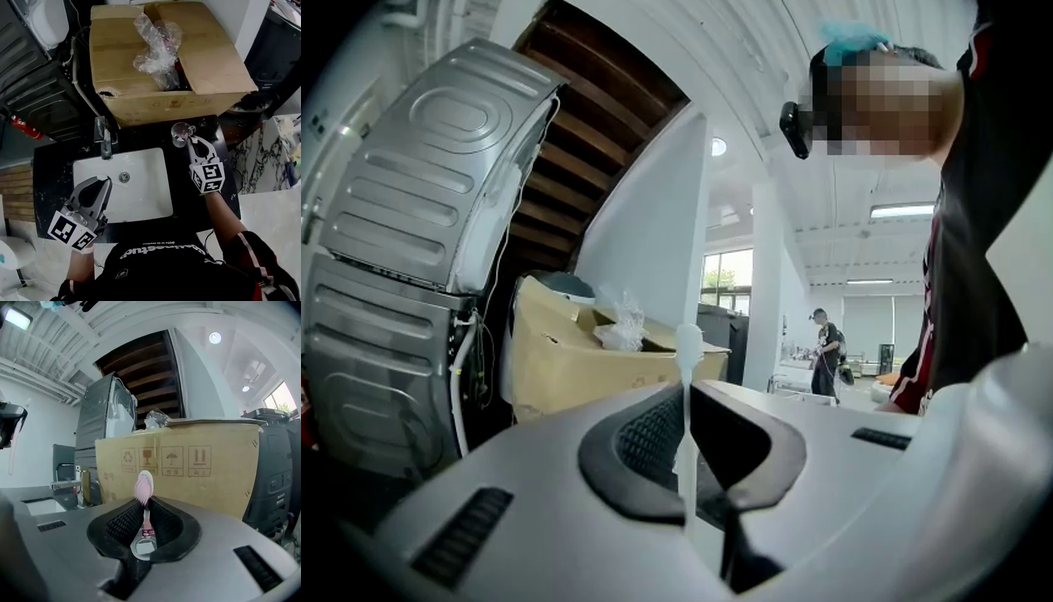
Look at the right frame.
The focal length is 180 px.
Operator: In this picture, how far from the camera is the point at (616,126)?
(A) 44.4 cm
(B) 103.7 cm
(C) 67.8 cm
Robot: B
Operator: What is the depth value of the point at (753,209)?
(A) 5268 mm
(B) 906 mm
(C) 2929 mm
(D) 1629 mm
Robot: D
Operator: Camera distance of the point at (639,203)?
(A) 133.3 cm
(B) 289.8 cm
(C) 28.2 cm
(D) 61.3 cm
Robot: A
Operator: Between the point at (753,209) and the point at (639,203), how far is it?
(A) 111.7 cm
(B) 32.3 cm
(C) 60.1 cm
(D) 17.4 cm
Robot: A
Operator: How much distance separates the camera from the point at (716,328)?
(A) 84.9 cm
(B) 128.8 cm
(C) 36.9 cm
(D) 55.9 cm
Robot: B
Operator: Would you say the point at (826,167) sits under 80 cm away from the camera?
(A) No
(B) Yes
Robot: A
